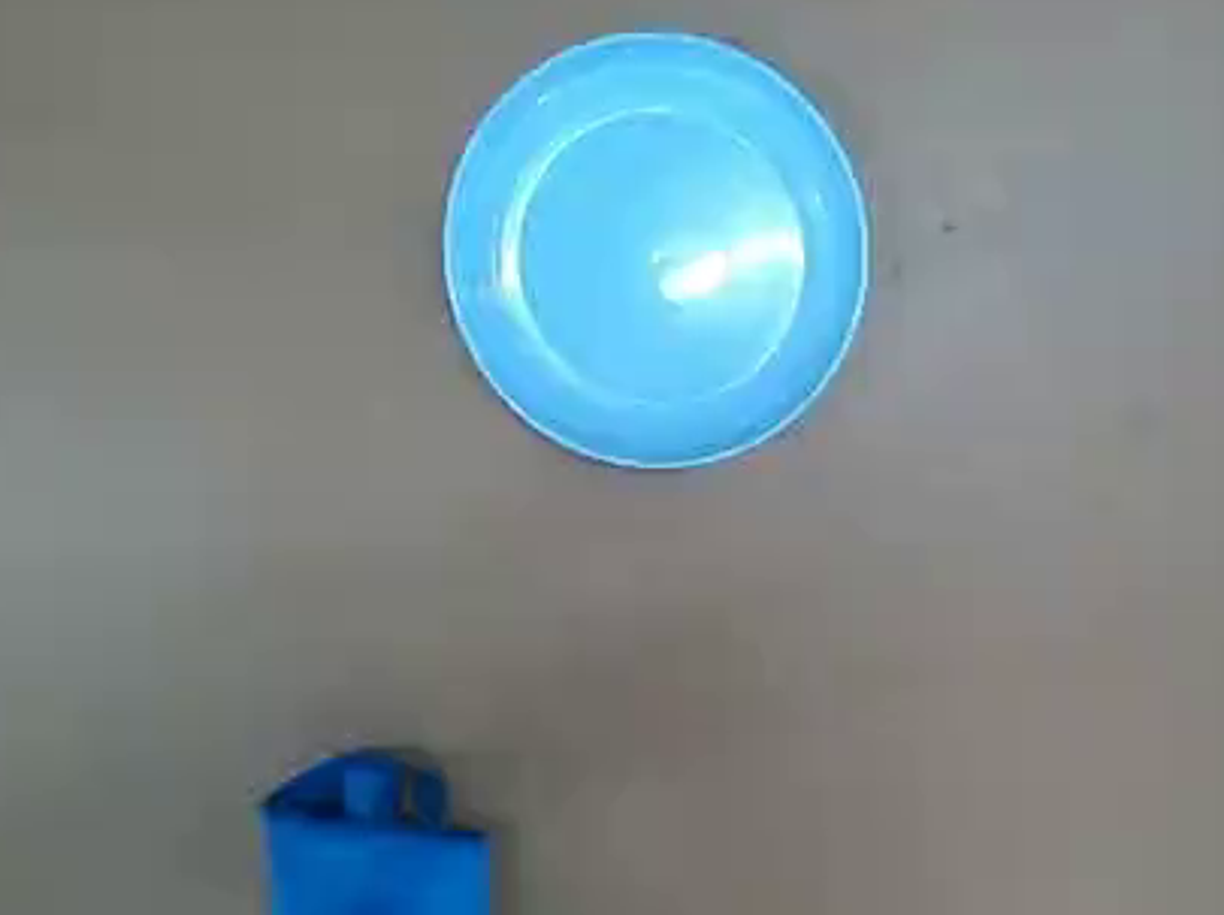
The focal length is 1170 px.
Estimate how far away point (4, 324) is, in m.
0.564
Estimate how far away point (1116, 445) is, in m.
0.597
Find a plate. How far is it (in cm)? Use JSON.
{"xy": [654, 212], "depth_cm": 56.2}
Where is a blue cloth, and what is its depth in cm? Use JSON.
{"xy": [367, 859], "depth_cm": 57.7}
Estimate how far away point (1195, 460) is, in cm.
60.0
